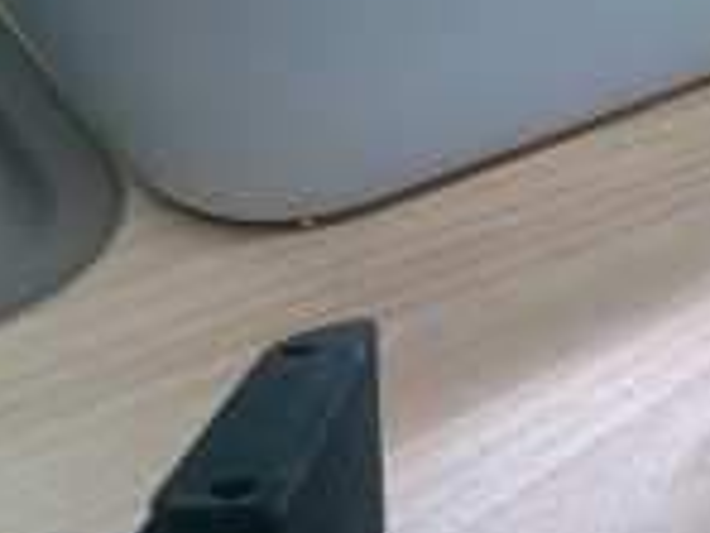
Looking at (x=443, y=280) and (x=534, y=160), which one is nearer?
(x=443, y=280)

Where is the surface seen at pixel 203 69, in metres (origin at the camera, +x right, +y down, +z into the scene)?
(-0.020, -0.027, 0.153)

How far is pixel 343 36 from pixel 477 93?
3.1 centimetres

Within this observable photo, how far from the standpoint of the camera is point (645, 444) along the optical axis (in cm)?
14.7

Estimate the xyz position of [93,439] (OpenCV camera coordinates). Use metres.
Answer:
(-0.035, 0.024, 0.150)

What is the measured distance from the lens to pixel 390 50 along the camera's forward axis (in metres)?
0.158

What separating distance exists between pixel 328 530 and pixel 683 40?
0.143 metres

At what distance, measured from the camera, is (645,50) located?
190 millimetres

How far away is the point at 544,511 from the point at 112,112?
9.1 centimetres

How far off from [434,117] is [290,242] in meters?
0.031

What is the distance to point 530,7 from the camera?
0.166 meters

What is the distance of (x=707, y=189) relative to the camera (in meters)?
0.187

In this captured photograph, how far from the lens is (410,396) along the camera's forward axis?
0.154 meters

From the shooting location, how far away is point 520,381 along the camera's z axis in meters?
0.156

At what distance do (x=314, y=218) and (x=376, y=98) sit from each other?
27 mm

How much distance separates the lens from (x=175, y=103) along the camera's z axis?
160mm

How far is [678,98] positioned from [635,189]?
0.103ft

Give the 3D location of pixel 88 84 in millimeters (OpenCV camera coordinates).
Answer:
(-41, -28, 176)

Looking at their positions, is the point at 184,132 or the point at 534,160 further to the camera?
the point at 534,160

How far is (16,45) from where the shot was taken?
0.210 meters
